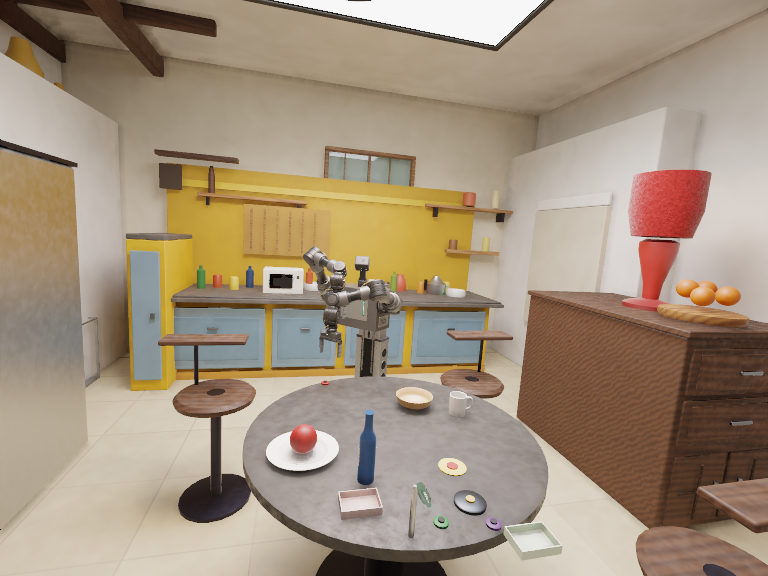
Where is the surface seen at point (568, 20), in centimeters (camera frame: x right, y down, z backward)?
(152.6, -221.2, -304.8)

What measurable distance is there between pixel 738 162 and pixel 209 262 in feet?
17.09

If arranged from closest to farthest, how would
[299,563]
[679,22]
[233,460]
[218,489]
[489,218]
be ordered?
[299,563] → [218,489] → [233,460] → [679,22] → [489,218]

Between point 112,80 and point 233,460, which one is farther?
point 112,80

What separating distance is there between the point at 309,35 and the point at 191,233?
252.4cm

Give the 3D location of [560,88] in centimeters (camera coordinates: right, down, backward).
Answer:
(208.8, -236.0, -436.1)

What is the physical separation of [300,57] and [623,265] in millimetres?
3928

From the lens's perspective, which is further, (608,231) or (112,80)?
(112,80)

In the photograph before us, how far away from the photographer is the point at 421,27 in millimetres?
3264

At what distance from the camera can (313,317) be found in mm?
4055

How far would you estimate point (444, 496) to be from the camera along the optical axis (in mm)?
1171

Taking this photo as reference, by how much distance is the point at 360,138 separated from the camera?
480.2cm

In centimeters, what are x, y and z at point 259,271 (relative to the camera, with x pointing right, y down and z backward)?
(-156.6, -20.8, -463.6)

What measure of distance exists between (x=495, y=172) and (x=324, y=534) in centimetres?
520.2

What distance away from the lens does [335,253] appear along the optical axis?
4.82 m

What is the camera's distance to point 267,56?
402.5 centimetres

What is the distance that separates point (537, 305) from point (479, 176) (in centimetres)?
266.8

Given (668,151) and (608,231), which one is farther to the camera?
(608,231)

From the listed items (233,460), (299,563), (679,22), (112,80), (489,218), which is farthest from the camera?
(489,218)

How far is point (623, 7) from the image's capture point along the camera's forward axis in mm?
2842

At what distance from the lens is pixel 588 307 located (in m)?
2.65

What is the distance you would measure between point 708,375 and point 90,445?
13.134ft

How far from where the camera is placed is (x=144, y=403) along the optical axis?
3310mm
